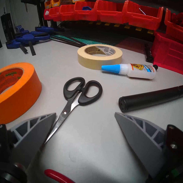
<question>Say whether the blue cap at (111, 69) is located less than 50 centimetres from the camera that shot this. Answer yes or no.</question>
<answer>Yes</answer>
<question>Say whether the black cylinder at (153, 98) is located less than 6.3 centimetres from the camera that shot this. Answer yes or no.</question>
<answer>No</answer>
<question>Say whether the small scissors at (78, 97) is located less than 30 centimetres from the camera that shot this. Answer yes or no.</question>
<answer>Yes</answer>
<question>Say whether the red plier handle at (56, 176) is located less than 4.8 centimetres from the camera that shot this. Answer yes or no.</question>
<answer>No</answer>
